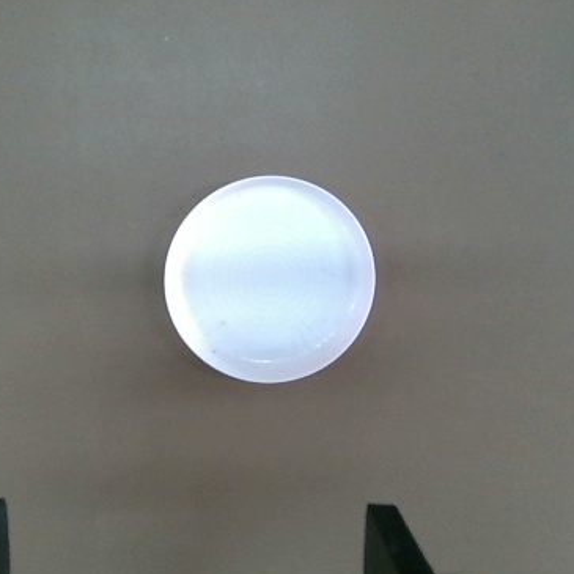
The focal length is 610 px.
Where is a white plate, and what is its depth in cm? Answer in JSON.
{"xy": [269, 279], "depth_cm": 54.5}
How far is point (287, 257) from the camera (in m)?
0.54
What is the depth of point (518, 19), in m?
0.51
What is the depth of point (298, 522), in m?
0.60
